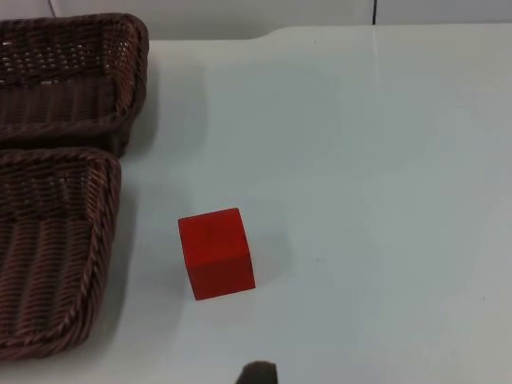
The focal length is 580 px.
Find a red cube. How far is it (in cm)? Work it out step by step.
Location: (213, 237)
Edge pixels: (208, 214), (224, 294)
Span in the image = √((224 - 208)² + (294 - 214)²) = 82 px
Real span ≈ 6.5 cm
Depth = focal length × real span / span in the image = 580 × 6.5 / 82 = 46.0 cm
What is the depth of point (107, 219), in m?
0.437
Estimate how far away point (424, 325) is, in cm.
44.5
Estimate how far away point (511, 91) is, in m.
0.632
